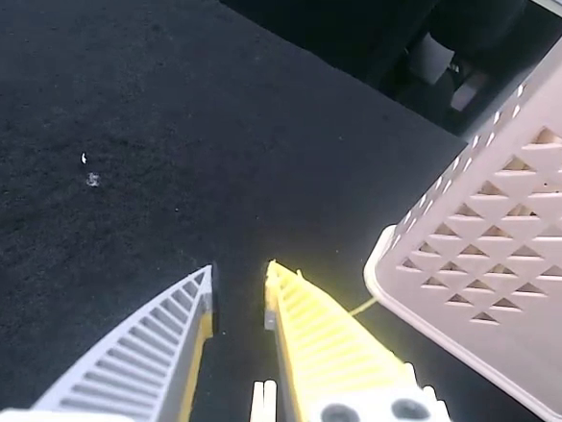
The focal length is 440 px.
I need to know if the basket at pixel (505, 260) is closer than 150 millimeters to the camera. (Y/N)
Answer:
N
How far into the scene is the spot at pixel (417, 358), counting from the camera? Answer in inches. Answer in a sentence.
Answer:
From the viewpoint of this photo, the spot at pixel (417, 358) is 9.7 inches away.
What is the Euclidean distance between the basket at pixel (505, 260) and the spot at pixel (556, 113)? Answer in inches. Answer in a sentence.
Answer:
The 3D distance between the basket at pixel (505, 260) and the spot at pixel (556, 113) comes to 2.8 inches.
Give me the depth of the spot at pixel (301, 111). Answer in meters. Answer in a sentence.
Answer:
In this image, the depth of the spot at pixel (301, 111) is roughly 0.360 meters.
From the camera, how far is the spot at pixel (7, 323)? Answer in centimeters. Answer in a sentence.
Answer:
Along the camera's viewing axis, the spot at pixel (7, 323) is 18.0 centimeters out.
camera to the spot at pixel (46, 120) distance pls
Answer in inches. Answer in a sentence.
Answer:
From the lens, the spot at pixel (46, 120) is about 10.0 inches away.
